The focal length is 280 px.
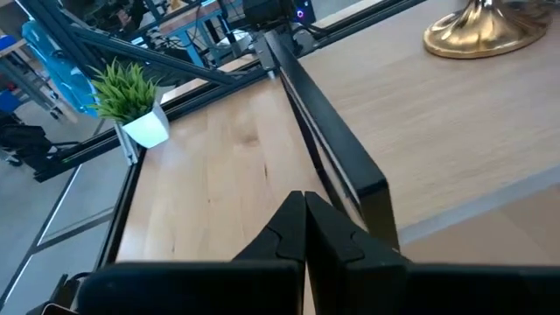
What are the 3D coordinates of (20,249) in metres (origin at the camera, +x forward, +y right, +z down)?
(2.048, -1.874, 0.685)

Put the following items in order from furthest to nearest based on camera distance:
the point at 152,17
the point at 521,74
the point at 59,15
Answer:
the point at 152,17, the point at 59,15, the point at 521,74

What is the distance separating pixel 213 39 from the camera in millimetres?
3164

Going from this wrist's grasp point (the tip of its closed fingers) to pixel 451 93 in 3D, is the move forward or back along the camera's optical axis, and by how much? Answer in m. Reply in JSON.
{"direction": "forward", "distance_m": 0.049}

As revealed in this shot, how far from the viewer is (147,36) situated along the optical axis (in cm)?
174.9

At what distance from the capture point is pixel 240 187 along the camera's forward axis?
1.283ft

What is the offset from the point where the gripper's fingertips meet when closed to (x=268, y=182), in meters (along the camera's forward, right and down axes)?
(0.268, -0.025, 0.017)

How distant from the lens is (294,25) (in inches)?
22.67

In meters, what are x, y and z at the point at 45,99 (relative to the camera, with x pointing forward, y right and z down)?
(4.275, -3.549, -0.852)

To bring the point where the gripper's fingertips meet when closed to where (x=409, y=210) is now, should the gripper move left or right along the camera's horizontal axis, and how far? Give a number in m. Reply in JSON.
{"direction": "right", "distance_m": 0.043}

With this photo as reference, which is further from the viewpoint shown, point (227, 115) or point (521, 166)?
point (227, 115)

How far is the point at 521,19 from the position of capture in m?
0.169

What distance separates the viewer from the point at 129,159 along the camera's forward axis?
0.559 metres

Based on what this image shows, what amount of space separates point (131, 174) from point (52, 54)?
0.260 metres

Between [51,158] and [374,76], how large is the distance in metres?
0.742

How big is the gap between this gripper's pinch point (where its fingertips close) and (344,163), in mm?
22

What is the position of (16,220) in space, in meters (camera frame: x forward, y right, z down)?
(2.400, -2.234, 0.558)

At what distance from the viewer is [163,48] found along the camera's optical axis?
1805 millimetres

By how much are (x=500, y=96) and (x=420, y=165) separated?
0.059m

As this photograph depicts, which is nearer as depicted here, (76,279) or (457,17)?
(457,17)

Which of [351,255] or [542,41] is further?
[542,41]

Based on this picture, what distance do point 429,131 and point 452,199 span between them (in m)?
0.043

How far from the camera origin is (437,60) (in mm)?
184

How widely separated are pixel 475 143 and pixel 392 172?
3.9 centimetres

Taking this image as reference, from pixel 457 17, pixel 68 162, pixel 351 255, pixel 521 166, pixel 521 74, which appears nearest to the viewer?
pixel 351 255

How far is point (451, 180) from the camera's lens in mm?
120

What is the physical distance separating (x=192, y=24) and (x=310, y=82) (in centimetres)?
177.2
